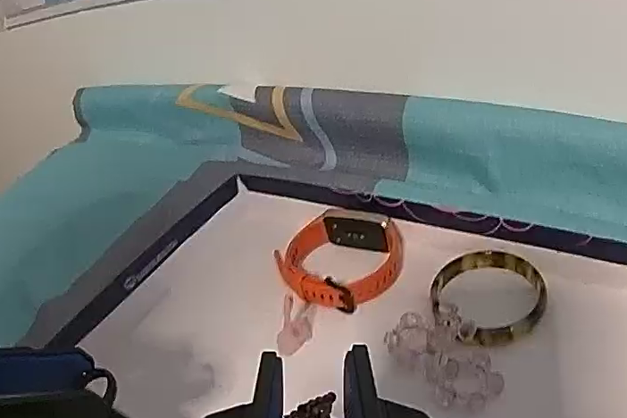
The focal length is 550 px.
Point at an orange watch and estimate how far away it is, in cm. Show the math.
Position in the image: (373, 233)
Opposite edges: (294, 292), (394, 225)
Apparent size = sqrt((394 - 294)**2 + (292 - 225)**2) = 120 px
Physical size ~ 6.8 cm
Distance from the camera = focal length * physical size / apparent size = 550 * 6.8 / 120 = 31.2 cm
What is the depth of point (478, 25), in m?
0.328
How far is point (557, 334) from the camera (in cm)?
24.5
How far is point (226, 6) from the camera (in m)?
0.437
